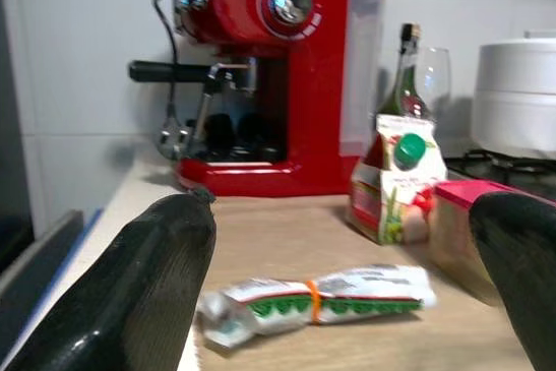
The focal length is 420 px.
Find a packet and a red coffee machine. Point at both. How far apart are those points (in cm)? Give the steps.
Packet: at (257, 306), depth ≈ 21.7 cm
Red coffee machine: at (294, 28), depth ≈ 47.2 cm
Offset across the image ≈ 23.3 cm
Depth offset = 47.2 − 21.7 = 25.5 cm
Straight-line distance = √(offset across the image² + depth offset²) = √(23.3² + 25.5²) = 34.5 cm
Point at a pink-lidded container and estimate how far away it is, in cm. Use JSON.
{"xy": [451, 245], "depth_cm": 31.7}
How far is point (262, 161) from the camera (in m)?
0.524
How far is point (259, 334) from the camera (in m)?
0.239
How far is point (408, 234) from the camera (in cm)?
38.4
